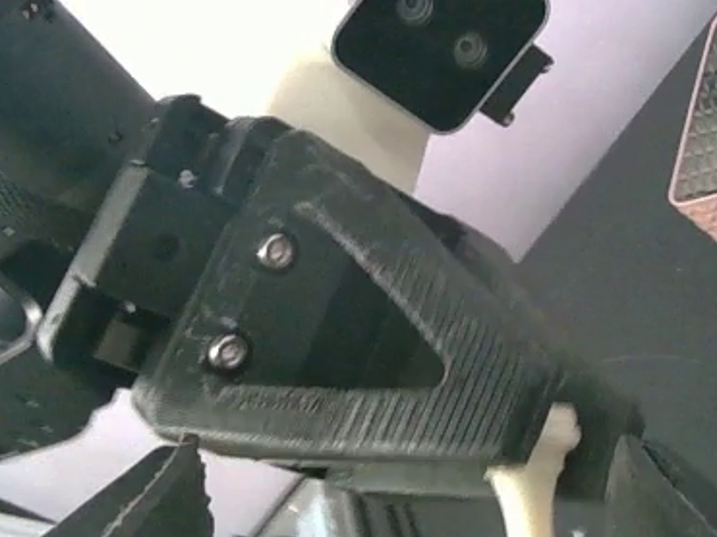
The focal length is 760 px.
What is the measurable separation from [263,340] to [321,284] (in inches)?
0.61

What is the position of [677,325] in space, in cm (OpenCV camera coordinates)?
(19.7, 3.5, 46.2)

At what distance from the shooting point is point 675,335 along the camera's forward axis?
1.509 feet

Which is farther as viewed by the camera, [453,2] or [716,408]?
[716,408]

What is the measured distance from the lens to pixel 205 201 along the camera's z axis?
6.10 inches

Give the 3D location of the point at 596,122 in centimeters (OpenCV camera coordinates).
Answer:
(22.2, -13.6, 69.0)

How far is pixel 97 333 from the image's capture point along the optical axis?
0.157 m

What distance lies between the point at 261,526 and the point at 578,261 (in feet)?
1.450

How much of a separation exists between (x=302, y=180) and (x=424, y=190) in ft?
1.816

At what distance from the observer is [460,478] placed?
122mm

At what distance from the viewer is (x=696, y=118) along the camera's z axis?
0.482 m

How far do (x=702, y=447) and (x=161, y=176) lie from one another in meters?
0.353

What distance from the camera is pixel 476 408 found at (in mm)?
106

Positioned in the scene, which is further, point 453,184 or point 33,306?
point 453,184

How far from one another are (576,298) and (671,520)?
507 mm

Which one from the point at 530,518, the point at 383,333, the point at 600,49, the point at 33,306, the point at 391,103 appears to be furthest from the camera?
the point at 600,49

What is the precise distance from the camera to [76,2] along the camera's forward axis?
585mm

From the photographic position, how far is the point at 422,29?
0.167 m

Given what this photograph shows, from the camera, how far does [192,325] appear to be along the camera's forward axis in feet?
0.483

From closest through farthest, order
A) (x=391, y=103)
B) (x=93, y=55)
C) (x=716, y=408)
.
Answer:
(x=391, y=103) → (x=93, y=55) → (x=716, y=408)

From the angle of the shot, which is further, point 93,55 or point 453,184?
point 453,184

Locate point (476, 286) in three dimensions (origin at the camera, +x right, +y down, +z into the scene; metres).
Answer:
(0.018, 0.003, 0.118)

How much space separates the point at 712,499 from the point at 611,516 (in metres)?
0.025
